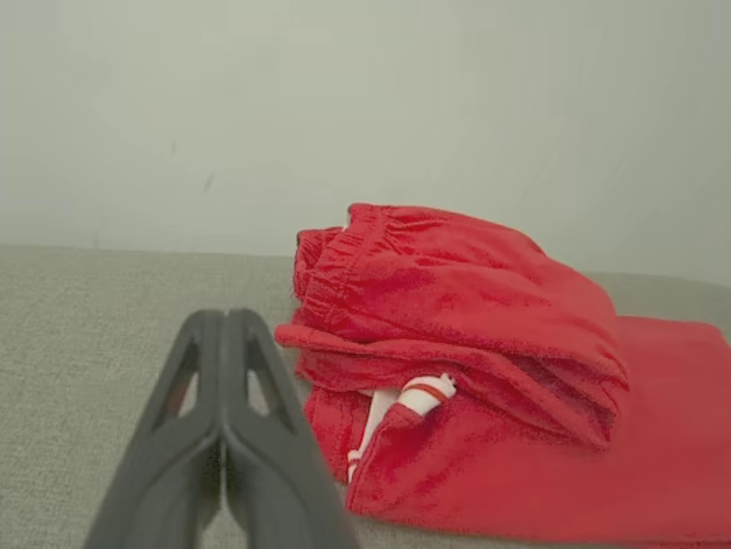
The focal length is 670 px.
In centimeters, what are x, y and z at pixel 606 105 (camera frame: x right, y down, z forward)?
(20.5, -14.6, 62.0)

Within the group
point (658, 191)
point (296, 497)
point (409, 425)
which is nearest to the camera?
point (296, 497)

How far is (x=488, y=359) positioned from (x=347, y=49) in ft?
1.24

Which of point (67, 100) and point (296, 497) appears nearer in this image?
point (296, 497)

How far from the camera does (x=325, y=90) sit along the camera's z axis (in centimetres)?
59.1

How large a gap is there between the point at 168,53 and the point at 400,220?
326mm

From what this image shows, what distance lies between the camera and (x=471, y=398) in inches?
11.52

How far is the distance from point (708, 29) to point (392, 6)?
0.26m

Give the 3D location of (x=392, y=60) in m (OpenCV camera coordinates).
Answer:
(0.022, -0.184, 0.586)

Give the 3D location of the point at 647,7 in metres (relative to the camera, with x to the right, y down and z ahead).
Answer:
(0.227, -0.219, 0.586)

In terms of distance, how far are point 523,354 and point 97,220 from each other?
1.562ft

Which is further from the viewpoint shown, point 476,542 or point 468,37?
point 468,37

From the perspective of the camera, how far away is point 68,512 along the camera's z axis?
24.5 centimetres

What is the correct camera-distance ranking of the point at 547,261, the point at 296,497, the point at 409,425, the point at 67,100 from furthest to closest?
the point at 67,100
the point at 547,261
the point at 409,425
the point at 296,497

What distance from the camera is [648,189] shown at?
0.66 meters

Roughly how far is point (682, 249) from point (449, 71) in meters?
0.28

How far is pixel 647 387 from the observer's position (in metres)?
0.33

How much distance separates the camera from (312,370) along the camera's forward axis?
0.32m

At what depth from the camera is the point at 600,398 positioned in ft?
0.92

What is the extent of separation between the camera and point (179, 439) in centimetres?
7.6

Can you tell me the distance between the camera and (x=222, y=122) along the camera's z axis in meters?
0.59

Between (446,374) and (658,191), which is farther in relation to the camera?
(658,191)

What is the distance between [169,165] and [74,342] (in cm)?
30.5
